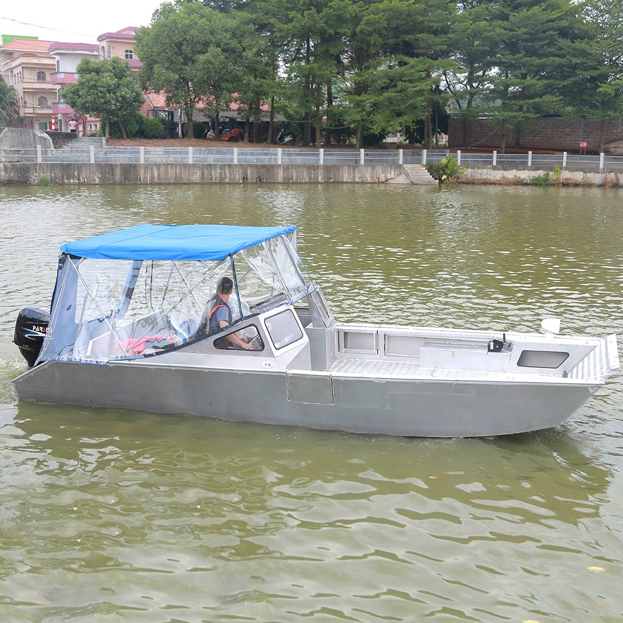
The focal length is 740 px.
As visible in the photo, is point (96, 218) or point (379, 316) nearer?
point (379, 316)

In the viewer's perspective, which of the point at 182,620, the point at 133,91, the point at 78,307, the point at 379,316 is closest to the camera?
the point at 182,620

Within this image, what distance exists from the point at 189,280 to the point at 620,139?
167 feet

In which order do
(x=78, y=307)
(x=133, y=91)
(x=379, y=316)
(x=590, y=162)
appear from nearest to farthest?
(x=78, y=307)
(x=379, y=316)
(x=590, y=162)
(x=133, y=91)

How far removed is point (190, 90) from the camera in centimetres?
4834

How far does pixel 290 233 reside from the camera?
383 inches

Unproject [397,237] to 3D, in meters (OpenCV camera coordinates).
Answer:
(2.48, -2.12, 21.33)

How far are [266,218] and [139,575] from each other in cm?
1894

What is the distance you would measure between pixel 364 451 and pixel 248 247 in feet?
8.70

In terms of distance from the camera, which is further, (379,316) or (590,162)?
(590,162)

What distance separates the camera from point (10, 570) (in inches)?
229

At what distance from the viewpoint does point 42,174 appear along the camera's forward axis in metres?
35.3

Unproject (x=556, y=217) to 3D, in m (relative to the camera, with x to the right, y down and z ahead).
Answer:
(8.52, -3.27, 25.81)

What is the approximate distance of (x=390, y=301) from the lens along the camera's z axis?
1398cm

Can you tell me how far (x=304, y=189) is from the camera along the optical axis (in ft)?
115

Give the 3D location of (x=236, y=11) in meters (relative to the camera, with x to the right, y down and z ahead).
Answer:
(-5.30, -21.16, 52.28)

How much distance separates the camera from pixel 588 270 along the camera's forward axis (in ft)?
55.5

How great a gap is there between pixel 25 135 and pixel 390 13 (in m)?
22.0

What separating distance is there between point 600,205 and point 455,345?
23415 millimetres

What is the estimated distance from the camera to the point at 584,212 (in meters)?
27.4

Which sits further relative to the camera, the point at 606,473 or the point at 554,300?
the point at 554,300

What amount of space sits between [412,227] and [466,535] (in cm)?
1775

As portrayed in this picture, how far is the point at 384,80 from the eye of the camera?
142 ft
